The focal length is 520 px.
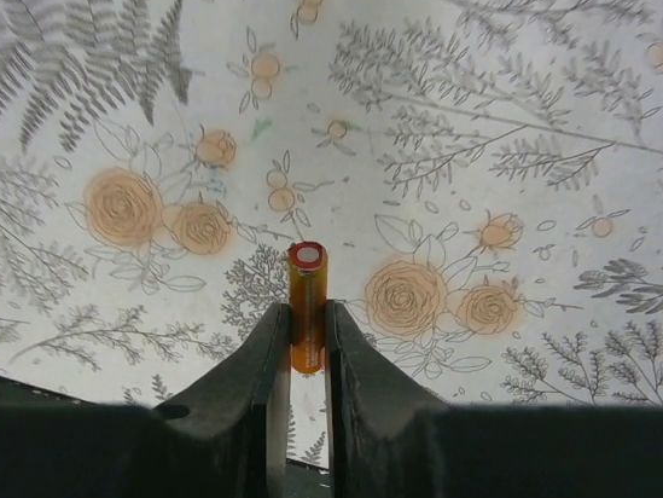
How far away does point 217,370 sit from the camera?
0.10m

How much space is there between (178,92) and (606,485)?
242 mm

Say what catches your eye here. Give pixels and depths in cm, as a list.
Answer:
- coppery orange battery (306,306): 13.7 cm

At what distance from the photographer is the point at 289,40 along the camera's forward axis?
23.2 cm

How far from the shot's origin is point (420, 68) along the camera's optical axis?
233 millimetres

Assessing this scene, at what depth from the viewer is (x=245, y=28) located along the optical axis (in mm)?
231

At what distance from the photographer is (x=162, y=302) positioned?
0.27 m

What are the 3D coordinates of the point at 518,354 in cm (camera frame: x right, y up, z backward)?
(9.4, -5.3, -26.7)

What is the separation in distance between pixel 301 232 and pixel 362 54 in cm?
8.6

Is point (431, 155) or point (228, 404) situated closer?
point (228, 404)

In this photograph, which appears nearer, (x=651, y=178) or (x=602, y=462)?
(x=602, y=462)

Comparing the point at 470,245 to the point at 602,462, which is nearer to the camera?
the point at 602,462

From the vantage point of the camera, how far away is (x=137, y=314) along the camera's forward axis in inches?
10.59

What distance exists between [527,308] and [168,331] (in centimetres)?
18.3

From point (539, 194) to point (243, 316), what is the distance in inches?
6.10

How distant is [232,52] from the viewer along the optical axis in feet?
0.77

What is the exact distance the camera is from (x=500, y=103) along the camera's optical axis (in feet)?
0.77

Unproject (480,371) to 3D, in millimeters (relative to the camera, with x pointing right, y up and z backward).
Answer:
(76, -63, -270)
